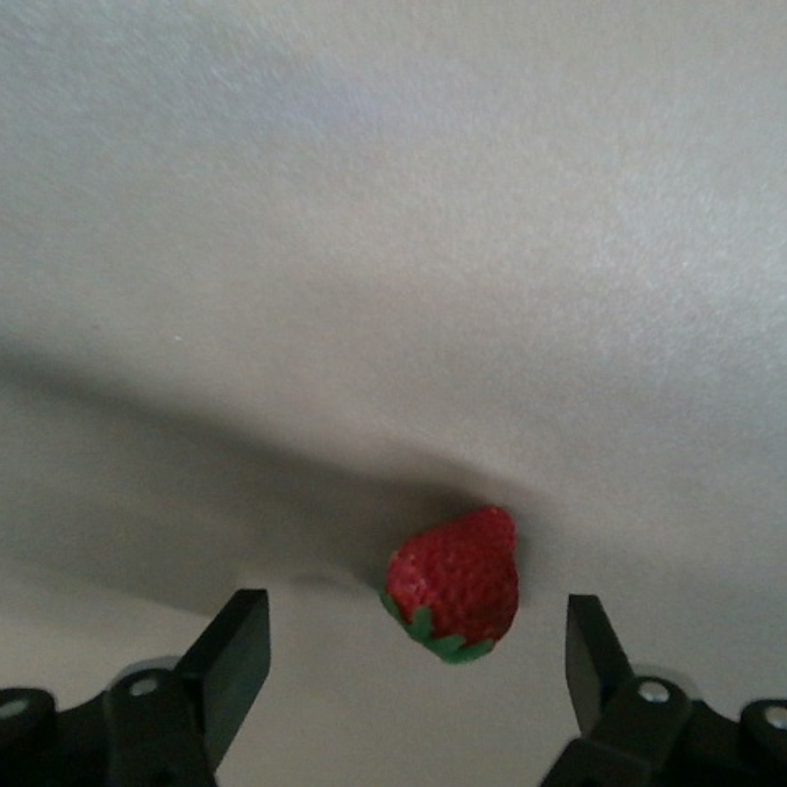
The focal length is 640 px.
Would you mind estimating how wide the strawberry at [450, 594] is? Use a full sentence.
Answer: For the strawberry at [450, 594], the width is 3.0 cm.
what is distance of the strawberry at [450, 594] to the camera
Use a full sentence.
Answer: The range from the camera to the strawberry at [450, 594] is 13.8 cm.
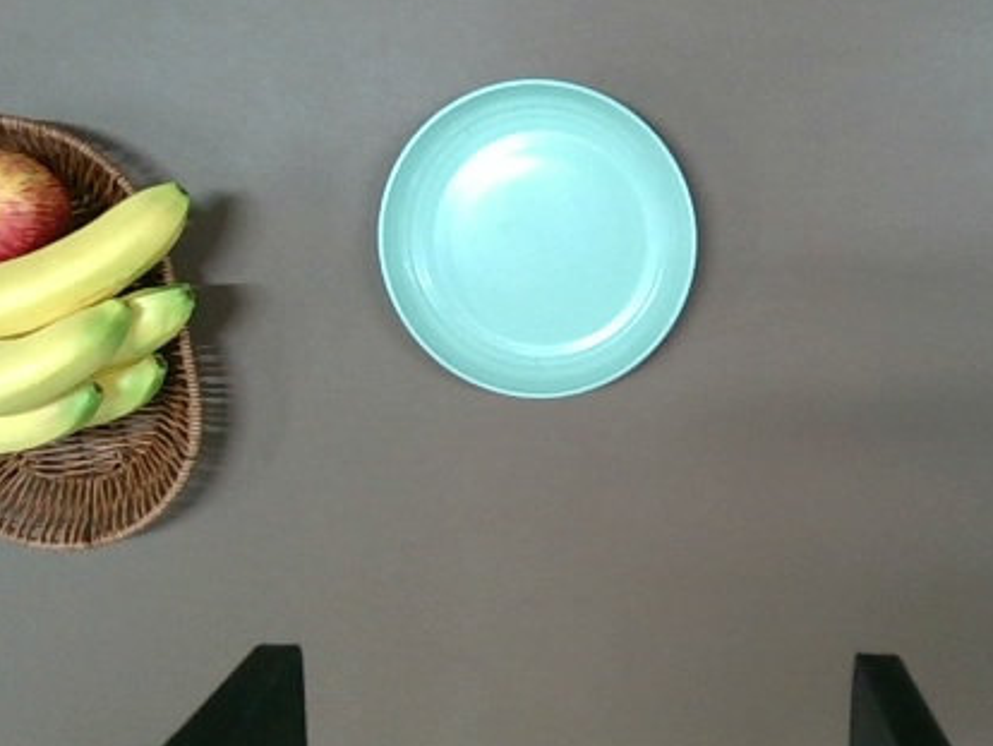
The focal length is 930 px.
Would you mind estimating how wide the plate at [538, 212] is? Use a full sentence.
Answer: For the plate at [538, 212], the width is 19.9 cm.
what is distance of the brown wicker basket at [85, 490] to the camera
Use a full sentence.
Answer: The range from the camera to the brown wicker basket at [85, 490] is 62.7 cm.
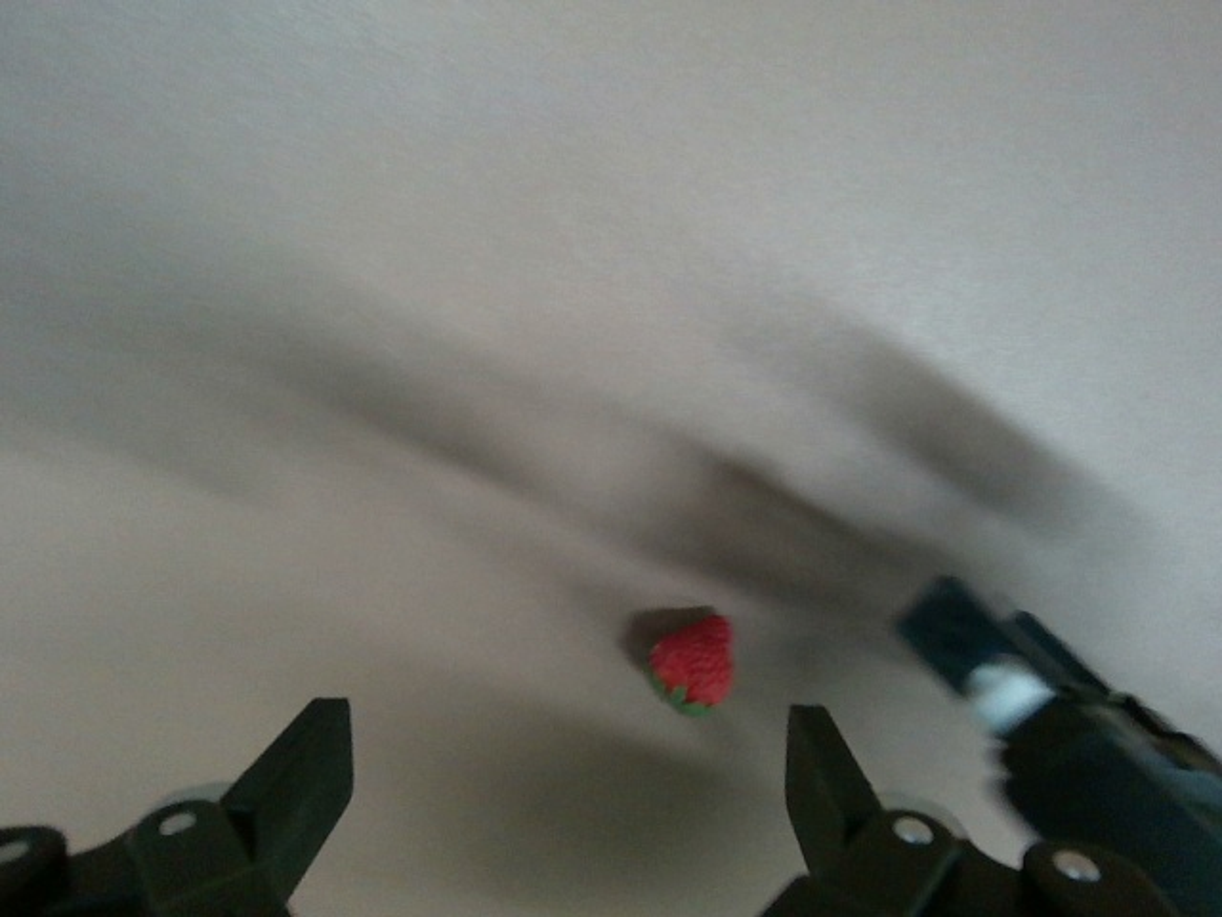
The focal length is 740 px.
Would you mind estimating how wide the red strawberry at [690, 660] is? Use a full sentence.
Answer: For the red strawberry at [690, 660], the width is 3.0 cm.
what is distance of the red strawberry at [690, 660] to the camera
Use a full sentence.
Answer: The range from the camera to the red strawberry at [690, 660] is 27.1 cm.
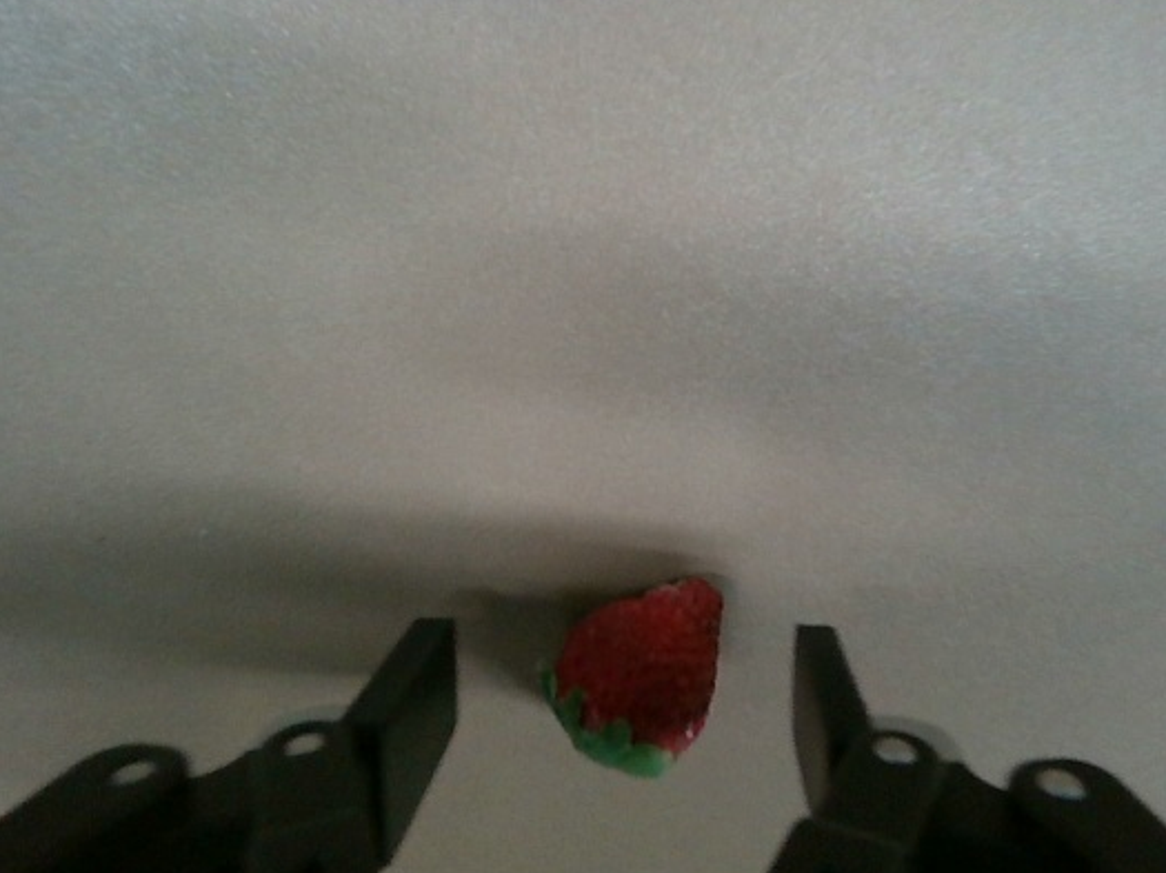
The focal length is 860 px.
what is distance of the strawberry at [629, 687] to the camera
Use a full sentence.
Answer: The range from the camera to the strawberry at [629, 687] is 14.9 cm.
